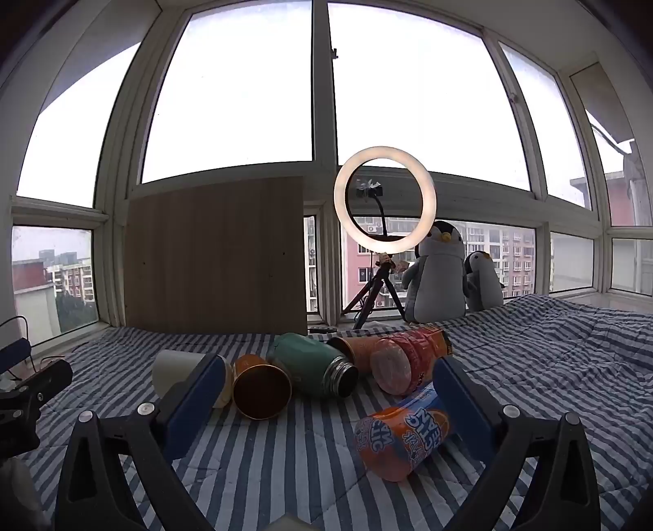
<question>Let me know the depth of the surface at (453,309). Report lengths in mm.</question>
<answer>625 mm</answer>
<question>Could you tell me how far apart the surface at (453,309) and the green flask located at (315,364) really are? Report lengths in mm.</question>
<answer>481 mm</answer>
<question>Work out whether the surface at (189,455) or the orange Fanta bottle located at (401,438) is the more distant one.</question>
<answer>The surface at (189,455)</answer>
